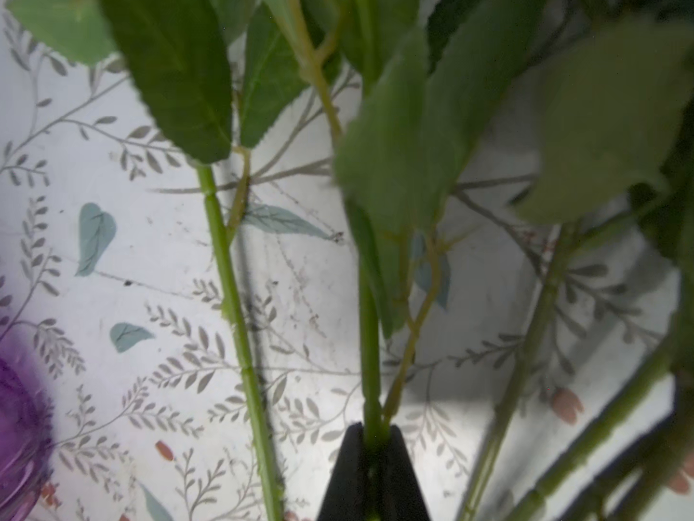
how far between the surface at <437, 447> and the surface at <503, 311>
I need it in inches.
roughly 1.9in

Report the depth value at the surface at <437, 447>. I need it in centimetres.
roughly 10.4cm

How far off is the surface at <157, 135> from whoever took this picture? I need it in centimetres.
roughly 12.1cm

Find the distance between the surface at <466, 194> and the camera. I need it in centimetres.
roughly 8.9cm

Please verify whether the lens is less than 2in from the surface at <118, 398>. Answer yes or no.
no

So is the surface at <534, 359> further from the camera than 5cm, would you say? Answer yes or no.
yes

